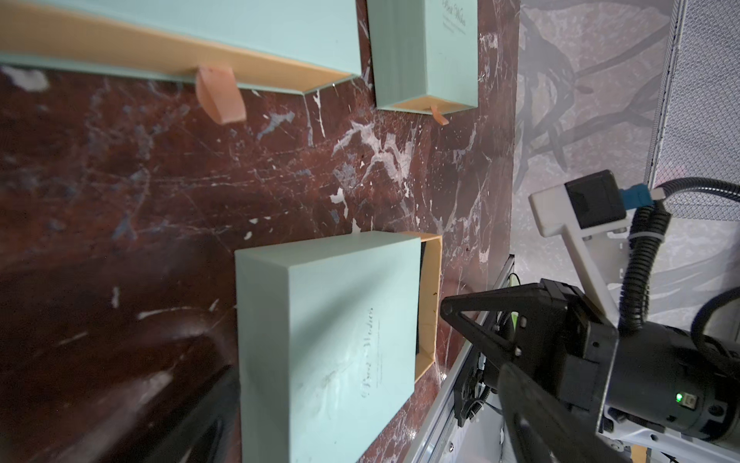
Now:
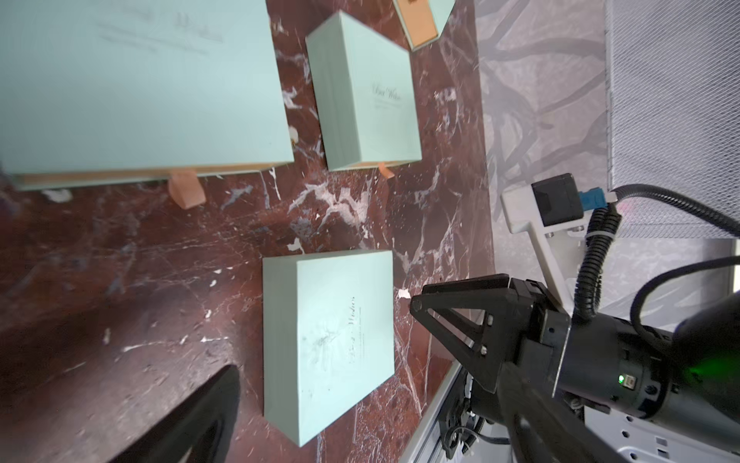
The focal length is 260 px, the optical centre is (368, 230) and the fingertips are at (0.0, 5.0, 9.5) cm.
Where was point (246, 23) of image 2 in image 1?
out of view
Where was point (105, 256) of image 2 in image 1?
[107, 184]
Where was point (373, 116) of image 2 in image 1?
[441, 38]
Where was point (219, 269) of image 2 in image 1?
[255, 218]
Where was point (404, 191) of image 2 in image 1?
[444, 148]
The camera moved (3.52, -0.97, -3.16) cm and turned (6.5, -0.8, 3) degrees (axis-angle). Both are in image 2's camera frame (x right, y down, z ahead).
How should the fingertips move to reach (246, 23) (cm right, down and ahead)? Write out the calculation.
In image 1: out of view, so can't triangulate
Depth ≈ 11.7 cm
Right of the camera ≈ -5.5 cm
Down from the camera ≈ -8.8 cm
From the fingertips = (right, down, depth) − fingertips = (-5.5, -8.8, 11.7) − (0.0, 5.0, 9.5) = (-5.5, -13.8, 2.2) cm
Is that point where the fingertips would close? no
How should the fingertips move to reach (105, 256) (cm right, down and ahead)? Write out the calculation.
In image 1: (107, 184)
Lens distortion: small, but non-square pixels can throw off triangulation
Depth ≈ 10.7 cm
Right of the camera = (x − centre x) × depth / focal length = (105 − 368) × 10.7 / 260 = -10.8 cm
Down from the camera = (y − centre y) × depth / focal length = (256 − 230) × 10.7 / 260 = 1.1 cm
From the fingertips = (right, down, depth) − fingertips = (-10.8, 1.1, 10.7) − (0.0, 5.0, 9.5) = (-10.8, -3.9, 1.2) cm
Is that point where the fingertips would close? no
